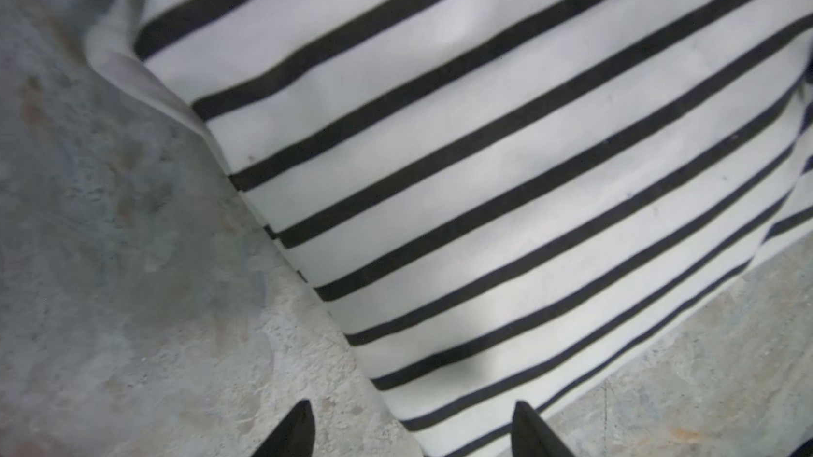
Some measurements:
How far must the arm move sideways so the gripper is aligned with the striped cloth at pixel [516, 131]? 2.9 cm to the right
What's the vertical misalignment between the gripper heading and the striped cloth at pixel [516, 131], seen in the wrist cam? 7.0 cm up
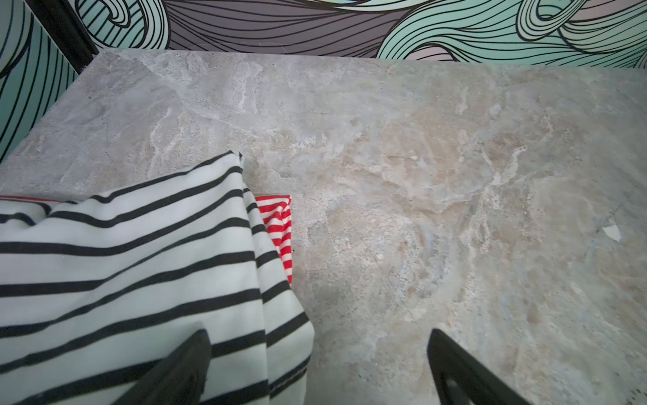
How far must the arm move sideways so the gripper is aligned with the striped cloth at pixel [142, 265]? 9.0 cm to the left
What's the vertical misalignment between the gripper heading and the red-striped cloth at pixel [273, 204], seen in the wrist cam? 1.6 cm up
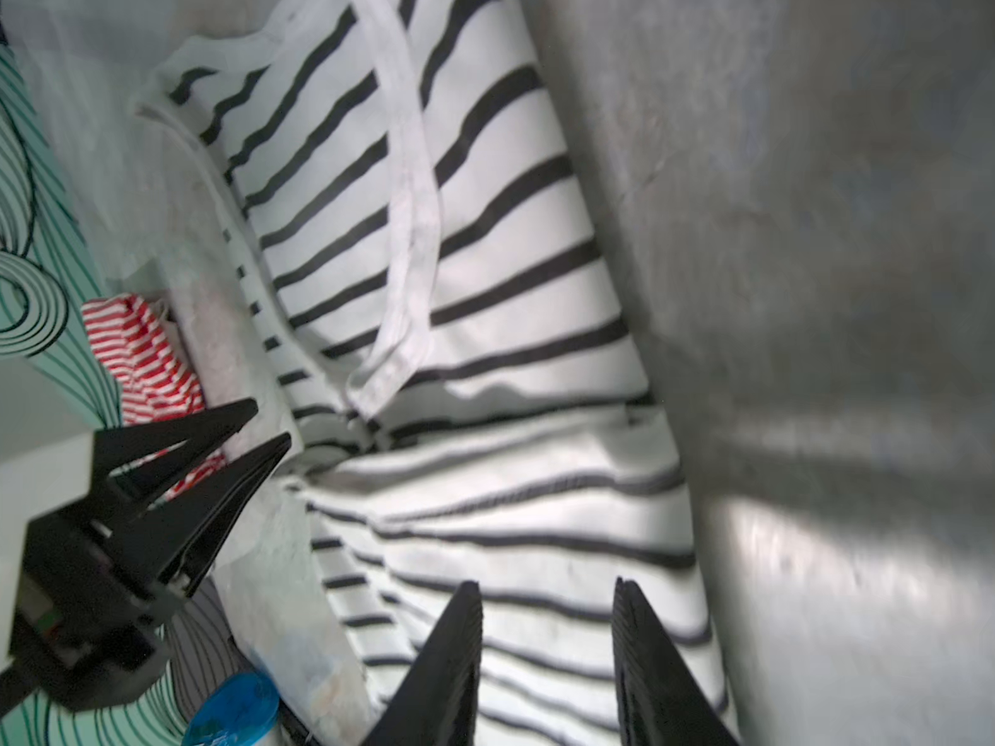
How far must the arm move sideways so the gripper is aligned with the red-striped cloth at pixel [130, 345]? 30.5 cm to the left
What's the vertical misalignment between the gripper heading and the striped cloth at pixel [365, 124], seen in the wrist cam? 9.0 cm up
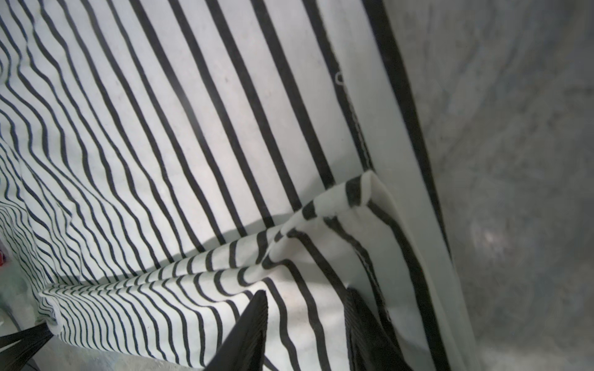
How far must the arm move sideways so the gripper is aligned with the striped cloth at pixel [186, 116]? 5.6 cm to the left
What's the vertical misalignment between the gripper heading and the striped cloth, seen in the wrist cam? 6.8 cm up
